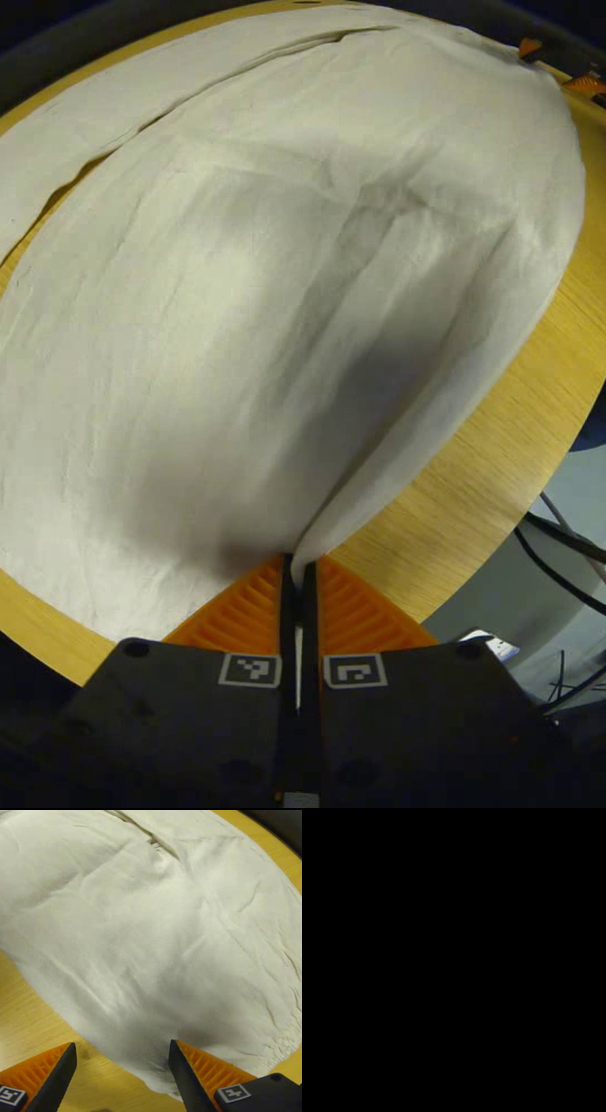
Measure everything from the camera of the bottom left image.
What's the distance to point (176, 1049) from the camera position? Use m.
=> In this image, the depth of point (176, 1049) is roughly 0.130 m.
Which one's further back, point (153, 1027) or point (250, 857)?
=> Comparing how far point (153, 1027) and point (250, 857) are from the camera, the farther is point (250, 857).
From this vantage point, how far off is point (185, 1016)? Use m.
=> The distance between the lens and point (185, 1016) is 0.149 m.
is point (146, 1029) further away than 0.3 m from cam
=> nope
